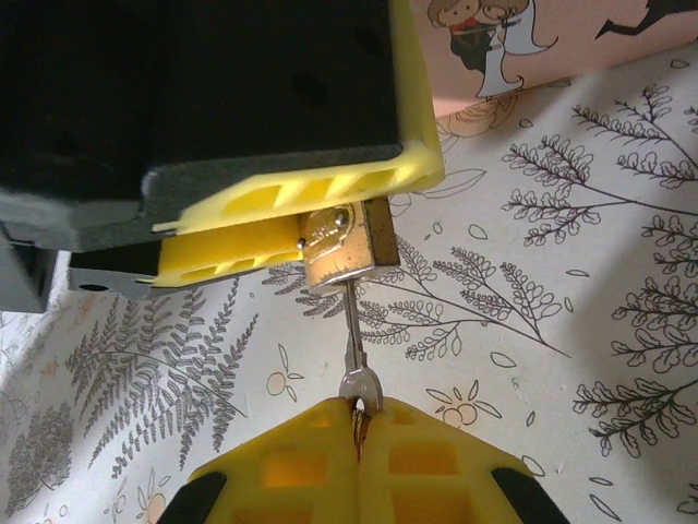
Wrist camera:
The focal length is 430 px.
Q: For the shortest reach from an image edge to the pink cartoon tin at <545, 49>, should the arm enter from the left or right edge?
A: right
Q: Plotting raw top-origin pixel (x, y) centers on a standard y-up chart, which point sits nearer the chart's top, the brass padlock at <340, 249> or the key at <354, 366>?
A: the key
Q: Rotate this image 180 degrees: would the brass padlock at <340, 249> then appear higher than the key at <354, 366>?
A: no
